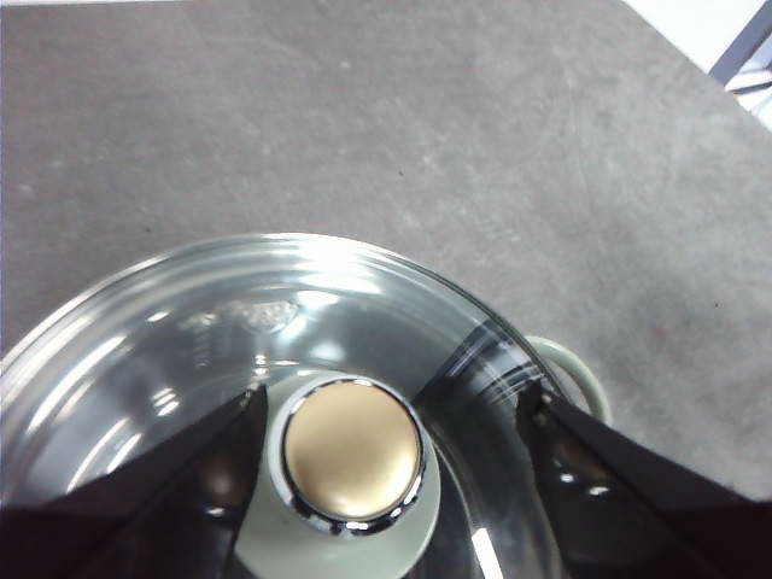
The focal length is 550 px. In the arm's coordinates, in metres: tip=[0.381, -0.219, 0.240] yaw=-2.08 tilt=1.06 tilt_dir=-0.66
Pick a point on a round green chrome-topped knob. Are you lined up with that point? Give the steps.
Round green chrome-topped knob: at (352, 450)
Where the gripper would land if lowered straight down: (369, 448)
Offset right in the picture ≈ -0.005 m
Offset up in the picture ≈ -0.001 m
Picture right, in the arm's axes = (cos(yaw), sin(yaw)) = (cos(-2.08), sin(-2.08)) = (-0.487, -0.873)
Picture up, in the arm's axes = (-sin(yaw), cos(yaw)) = (0.873, -0.487)
Move = offset right * picture right + offset up * picture up = -0.005 * (-0.487, -0.873) + (-0.001) * (0.873, -0.487) = (0.002, 0.005) m
New position = tip + move = (0.381, -0.219) + (0.002, 0.005) = (0.383, -0.214) m
Length of the move = sqrt(0.002^2 + 0.005^2) = 0.005 m
Lined up (within 0.02 m)? 0.005 < 0.02, so yes
